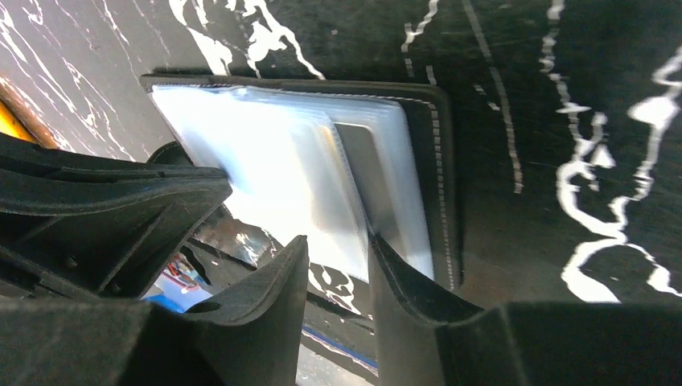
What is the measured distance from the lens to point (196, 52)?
145mm

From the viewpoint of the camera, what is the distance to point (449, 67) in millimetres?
93

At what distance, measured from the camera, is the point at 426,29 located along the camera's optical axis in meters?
0.089

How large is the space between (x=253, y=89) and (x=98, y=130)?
0.214m

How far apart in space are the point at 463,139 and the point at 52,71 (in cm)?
28.4

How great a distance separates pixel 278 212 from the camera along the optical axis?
185mm

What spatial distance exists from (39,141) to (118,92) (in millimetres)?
302

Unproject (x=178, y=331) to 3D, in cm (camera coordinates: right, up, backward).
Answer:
(-2.0, -1.7, -4.2)

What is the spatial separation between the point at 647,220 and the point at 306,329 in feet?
1.013

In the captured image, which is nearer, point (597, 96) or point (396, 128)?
point (597, 96)

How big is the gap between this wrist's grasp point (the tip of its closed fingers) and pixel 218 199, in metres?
0.080

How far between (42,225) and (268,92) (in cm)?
9.1

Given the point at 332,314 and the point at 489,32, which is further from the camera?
the point at 332,314

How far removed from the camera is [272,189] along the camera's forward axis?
0.564 ft

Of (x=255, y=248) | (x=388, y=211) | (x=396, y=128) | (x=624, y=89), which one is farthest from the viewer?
(x=255, y=248)

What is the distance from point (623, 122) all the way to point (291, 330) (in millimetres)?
110

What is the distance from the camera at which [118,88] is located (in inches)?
8.05

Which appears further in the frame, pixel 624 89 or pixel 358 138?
pixel 358 138

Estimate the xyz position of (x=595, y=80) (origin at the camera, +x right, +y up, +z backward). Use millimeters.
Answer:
(57, 26, -77)

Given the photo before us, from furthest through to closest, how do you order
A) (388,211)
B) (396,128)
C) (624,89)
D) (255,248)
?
1. (255,248)
2. (388,211)
3. (396,128)
4. (624,89)

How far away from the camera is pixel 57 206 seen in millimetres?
117

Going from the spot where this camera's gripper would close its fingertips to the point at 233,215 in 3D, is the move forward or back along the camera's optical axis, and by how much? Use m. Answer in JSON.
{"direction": "forward", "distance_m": 0.078}

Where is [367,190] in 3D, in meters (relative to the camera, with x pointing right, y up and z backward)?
(0.010, 0.002, -0.128)

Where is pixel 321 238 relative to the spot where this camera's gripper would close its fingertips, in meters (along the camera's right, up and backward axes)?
(-0.008, -0.002, -0.028)

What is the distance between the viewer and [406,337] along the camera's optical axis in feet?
0.253

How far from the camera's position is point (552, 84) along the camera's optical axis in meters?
0.082

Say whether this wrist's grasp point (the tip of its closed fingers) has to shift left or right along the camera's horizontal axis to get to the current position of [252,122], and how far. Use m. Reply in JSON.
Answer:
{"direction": "left", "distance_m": 0.034}
